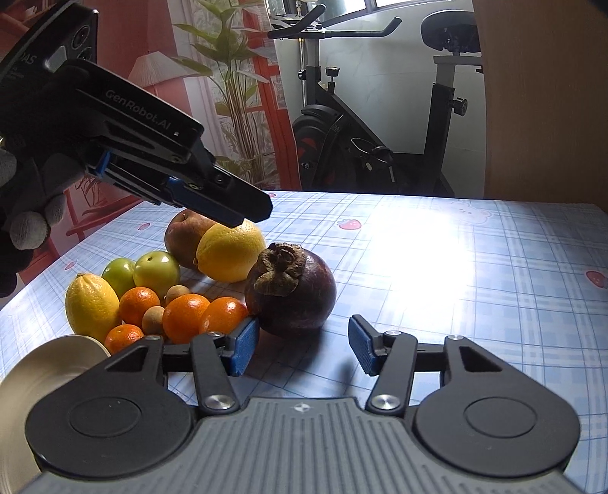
(1) Which lies at the greater depth: the point at (102, 246) or the point at (355, 117)?
Solution: The point at (355, 117).
(2) The point at (66, 345) and the point at (102, 246): distance? Give it in centimeters.
Solution: Approximately 30.2 cm.
(3) Tell me which of the point at (369, 350) and the point at (516, 279) sits nearer to the lens.
Solution: The point at (369, 350).
(4) Which is the more faraway one, the point at (319, 362) or the point at (451, 182)?
Solution: The point at (451, 182).
(5) What is the distance between the camera and the point at (66, 345)? Give it in centimeters.
Solution: Approximately 17.5 cm.
(6) Estimate how far the point at (451, 182) lies from the point at (319, 362) in the physical scene. Give it in centimeters.
Solution: Approximately 113.0 cm.
